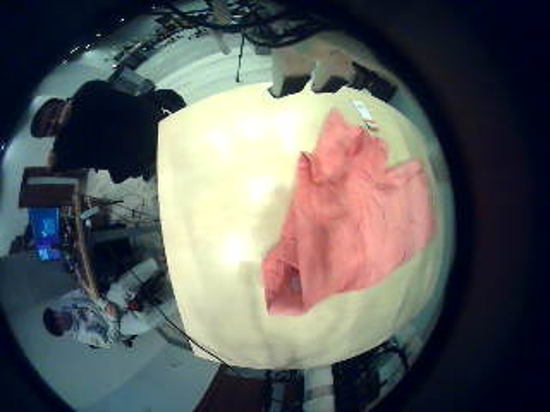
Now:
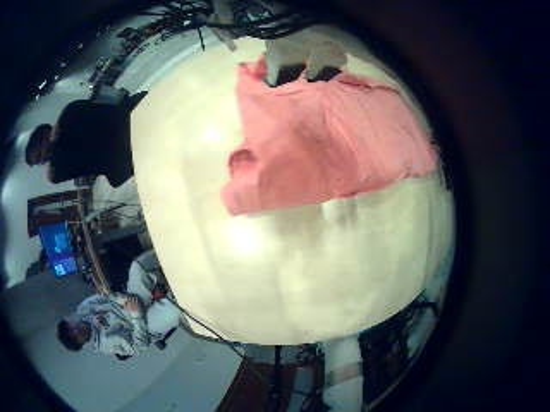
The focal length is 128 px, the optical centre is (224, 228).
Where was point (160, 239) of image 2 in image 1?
[181, 280]
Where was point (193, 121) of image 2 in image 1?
[247, 179]
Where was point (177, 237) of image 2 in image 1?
[203, 285]
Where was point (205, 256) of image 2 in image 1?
[229, 307]
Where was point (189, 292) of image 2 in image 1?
[202, 327]
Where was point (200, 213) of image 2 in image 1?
[234, 274]
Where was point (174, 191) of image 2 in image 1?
[209, 245]
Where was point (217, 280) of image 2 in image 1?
[234, 325]
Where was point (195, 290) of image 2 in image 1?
[208, 327]
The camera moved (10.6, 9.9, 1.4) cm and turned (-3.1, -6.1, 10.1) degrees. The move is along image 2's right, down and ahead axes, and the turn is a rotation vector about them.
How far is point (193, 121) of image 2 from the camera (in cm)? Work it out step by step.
Match in image 1: (247, 179)
Lens distortion: too large to triangulate
Estimated depth ≈ 19.7 cm
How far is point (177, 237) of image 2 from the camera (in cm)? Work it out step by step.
Match in image 1: (203, 285)
Lens distortion: small
With the camera's turn undone = (203, 285) rotated by (3.1, 6.1, -10.1) degrees = (226, 278)
Shift in x = 226 - 177 = 49 px
Pixels from centre = 226 - 224 = 2 px
Depth = (focal length * move right - pixels from centre * move ahead) / shift = (128 * 10.6 - 2 * 1.4) / 49 = (1356.8 - 2.8) / 49 = 1354 / 49 = 27.6 cm
